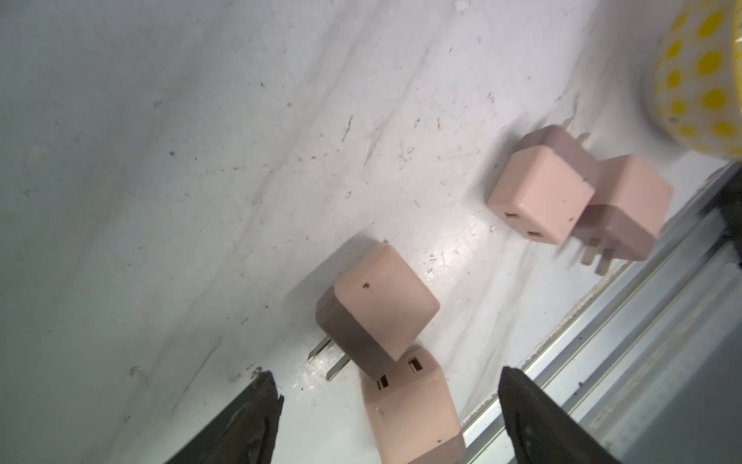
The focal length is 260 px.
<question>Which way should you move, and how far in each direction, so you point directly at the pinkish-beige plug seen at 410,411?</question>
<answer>Translate 1.3cm right and 3.5cm down.</answer>
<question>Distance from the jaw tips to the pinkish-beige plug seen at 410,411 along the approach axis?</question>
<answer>1.0cm.</answer>
